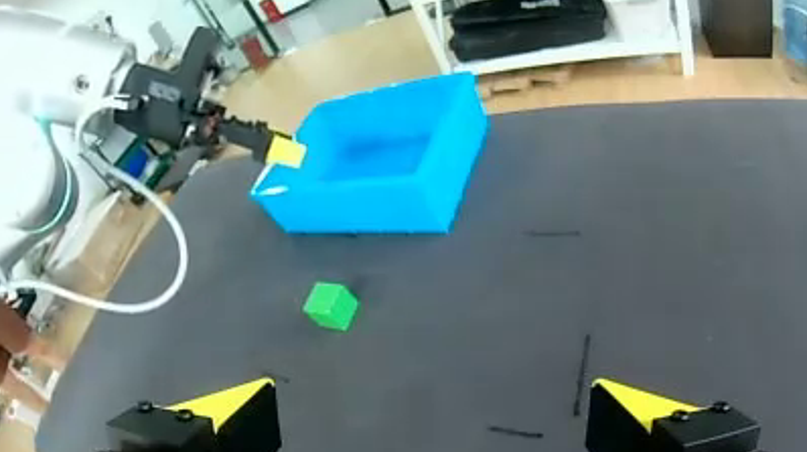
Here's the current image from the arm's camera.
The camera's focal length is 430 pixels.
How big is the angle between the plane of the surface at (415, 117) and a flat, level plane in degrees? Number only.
85
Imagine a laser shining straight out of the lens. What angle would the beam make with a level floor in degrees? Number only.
39
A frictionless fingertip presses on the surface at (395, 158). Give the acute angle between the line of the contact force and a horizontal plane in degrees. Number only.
88
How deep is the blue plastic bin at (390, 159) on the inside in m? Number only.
0.07
